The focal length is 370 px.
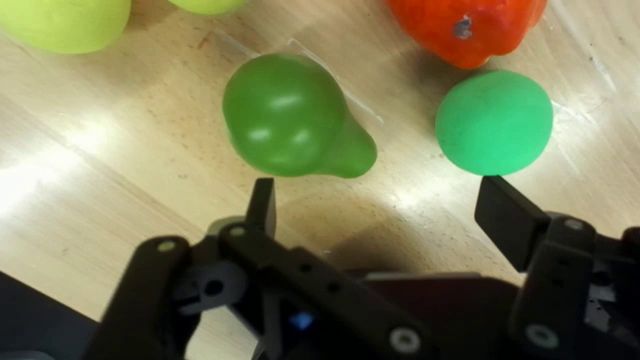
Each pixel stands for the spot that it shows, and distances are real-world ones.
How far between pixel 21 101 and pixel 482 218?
0.898ft

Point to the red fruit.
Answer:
[474, 25]

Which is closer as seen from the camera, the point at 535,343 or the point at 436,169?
the point at 535,343

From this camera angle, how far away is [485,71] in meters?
0.225

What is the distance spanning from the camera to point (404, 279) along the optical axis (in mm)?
93

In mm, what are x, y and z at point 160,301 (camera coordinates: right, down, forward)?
(-36, 27, 83)

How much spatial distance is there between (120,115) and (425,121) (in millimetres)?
194

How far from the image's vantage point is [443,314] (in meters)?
0.082

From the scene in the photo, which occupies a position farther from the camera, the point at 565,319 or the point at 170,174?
the point at 170,174

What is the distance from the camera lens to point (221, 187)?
249 mm

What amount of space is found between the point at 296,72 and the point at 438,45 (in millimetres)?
79

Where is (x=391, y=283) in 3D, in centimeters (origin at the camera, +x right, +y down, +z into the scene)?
(1.8, 2.6, 9.2)

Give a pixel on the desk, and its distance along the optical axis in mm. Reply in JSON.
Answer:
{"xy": [149, 173], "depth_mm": 246}

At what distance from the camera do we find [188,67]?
223mm

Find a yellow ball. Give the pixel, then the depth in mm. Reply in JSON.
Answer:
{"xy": [64, 23], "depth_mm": 169}

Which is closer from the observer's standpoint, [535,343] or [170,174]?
[535,343]

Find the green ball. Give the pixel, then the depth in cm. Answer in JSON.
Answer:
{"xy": [494, 122], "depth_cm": 18.8}

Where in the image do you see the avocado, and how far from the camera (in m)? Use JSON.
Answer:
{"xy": [290, 114], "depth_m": 0.181}

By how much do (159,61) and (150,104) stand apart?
2.7cm

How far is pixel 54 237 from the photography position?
0.862 feet

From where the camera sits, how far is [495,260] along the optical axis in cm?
27.6

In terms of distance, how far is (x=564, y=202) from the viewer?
259 mm
